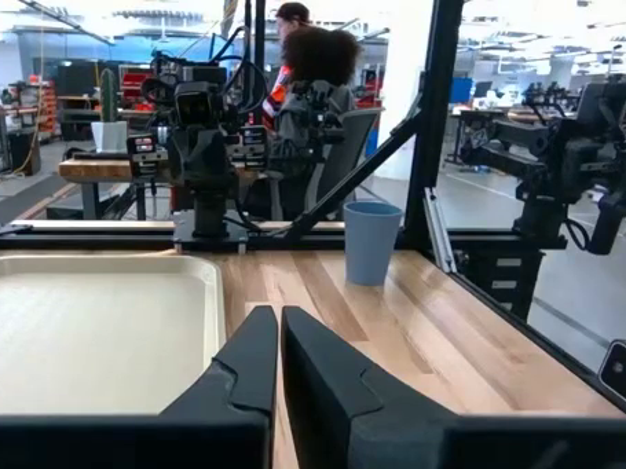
how wide the cup at <372, 217> is? Report lengths in centimeters. Just the number. Answer: 6.6
Compute the real length of the cup at <372, 217>. Report lengths in centimeters. Just the number. Answer: 12.0
depth from camera for the cup at <372, 217>
Report lengths in centimeters. Just the number. Answer: 60.4
